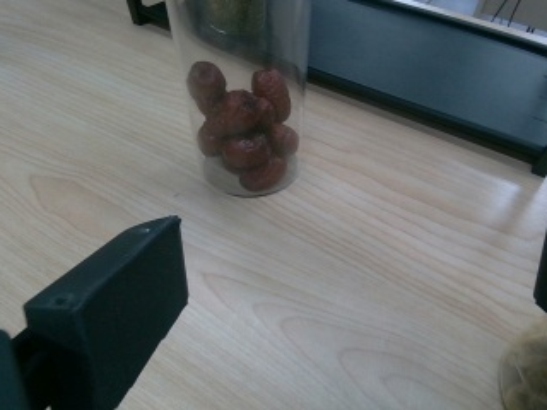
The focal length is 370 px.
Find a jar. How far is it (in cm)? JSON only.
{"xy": [240, 38], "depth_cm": 16.2}
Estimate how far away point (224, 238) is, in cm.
20.0
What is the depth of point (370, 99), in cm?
30.4
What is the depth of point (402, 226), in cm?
21.8
